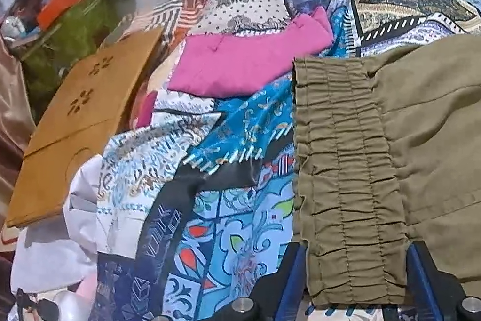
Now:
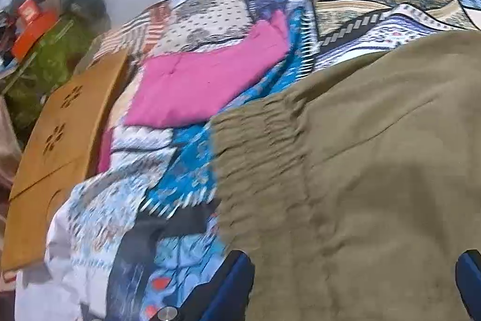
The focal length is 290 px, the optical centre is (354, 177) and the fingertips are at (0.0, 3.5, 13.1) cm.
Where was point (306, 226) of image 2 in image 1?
[382, 154]
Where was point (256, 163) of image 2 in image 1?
[336, 100]
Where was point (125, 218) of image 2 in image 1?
[166, 169]
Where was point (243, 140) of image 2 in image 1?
[326, 80]
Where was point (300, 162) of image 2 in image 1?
[376, 107]
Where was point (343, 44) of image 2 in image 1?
[384, 40]
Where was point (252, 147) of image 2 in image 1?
[334, 87]
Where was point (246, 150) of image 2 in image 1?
[329, 88]
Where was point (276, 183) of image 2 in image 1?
[354, 119]
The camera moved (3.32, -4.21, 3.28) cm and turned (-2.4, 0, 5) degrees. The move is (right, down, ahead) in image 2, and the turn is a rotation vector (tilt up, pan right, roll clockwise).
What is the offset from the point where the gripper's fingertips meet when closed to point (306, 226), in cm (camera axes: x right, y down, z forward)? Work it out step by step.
In image 1: (382, 154)
Lens distortion: small
With the camera's turn undone = (382, 154) rotated by (2.4, 0, -5) degrees = (379, 139)
Shift in y = 139 − 226 = -87 px
Pixels from centre = 139 − 177 = -38 px
Depth = (focal length × move down − pixels from centre × move ahead) / shift = (290 × (-4.21) − (-38) × 3.28) / (-87) = (-1220.9 − (-124.64)) / (-87) = -1096.26 / (-87) = 12.6 cm
Right of the camera = (x − centre x) × depth / focal length = (306 − 354) × 12.6 / 290 = -2.1 cm
Down from the camera = (y − centre y) × depth / focal length = (226 − 177) × 12.6 / 290 = 2.1 cm
From the fingertips = (right, down, depth) − fingertips = (-2.1, 2.1, 12.6) − (0.0, 3.5, 13.1) = (-2.1, -1.4, -0.5) cm
Between the fingers? maybe
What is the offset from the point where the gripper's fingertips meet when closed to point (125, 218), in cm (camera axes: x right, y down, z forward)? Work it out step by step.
In image 1: (166, 169)
Lens distortion: too large to triangulate
Depth by eye ≈ 21.9 cm
Right of the camera ≈ -22.7 cm
Down from the camera ≈ 4.0 cm
From the fingertips = (right, down, depth) − fingertips = (-22.7, 4.0, 21.9) − (0.0, 3.5, 13.1) = (-22.7, 0.5, 8.8) cm
Between the fingers? no
